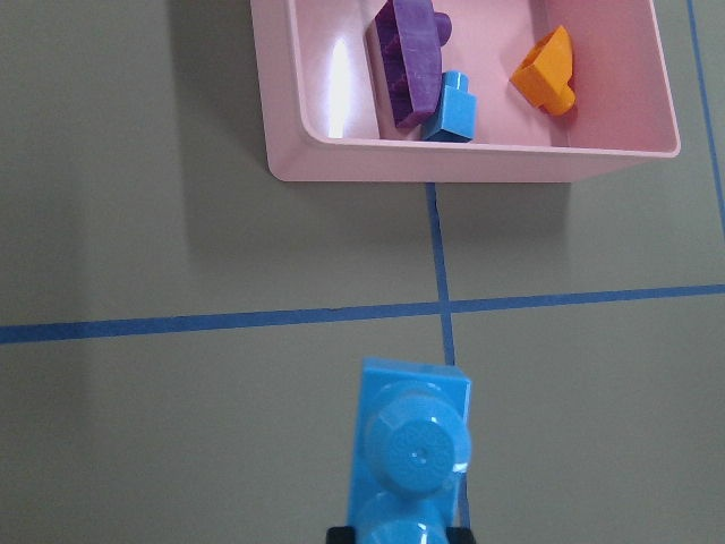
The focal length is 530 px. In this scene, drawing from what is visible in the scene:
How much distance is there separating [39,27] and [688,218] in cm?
62.0

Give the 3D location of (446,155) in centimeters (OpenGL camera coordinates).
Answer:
(5.5, 7.9, -34.8)

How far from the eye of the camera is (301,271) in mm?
380

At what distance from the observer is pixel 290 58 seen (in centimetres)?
29.7

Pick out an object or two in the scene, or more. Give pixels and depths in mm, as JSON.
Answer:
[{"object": "blue tape grid lines", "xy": [228, 321], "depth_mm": 353}]

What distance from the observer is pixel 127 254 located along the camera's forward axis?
13.08 inches

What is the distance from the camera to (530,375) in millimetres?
456

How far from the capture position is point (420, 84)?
0.407 metres

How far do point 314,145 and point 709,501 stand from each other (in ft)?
1.769

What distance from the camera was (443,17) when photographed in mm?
430

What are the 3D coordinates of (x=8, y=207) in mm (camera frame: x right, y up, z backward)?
(-208, 39, -308)

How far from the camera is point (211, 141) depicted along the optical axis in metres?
0.365

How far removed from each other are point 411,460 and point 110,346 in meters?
0.246

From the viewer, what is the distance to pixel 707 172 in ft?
1.987

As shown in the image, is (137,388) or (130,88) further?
(130,88)

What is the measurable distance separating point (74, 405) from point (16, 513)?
2.49 inches

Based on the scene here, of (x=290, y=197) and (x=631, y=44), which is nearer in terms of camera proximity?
(x=290, y=197)

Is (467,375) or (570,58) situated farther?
(570,58)
